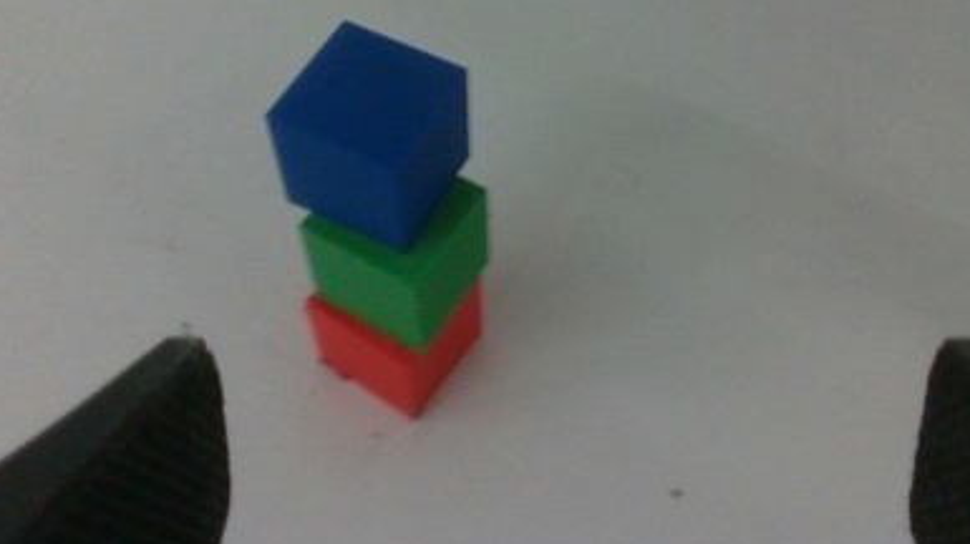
Question: How far laterally do the gripper fingers have to travel to be aligned with the blue cube at (x=369, y=124)? Give it in cm. Tell me briefly.
Answer: My estimate is 5.2 centimeters to the left.

Question: remaining TCP advance to the blue cube at (x=369, y=124)? Give it in cm. Tell me briefly.
Answer: Around 24.6 centimeters to go.

Question: With respect to the gripper, is the green cube at (x=401, y=268) located on the left or on the right? Tell me briefly.
Answer: left

Question: How much approach distance remains between the fingertips and the red cube at (x=389, y=351)? Give it in cm. Tell me briefly.
Answer: 27.4 centimeters from the fingertips.

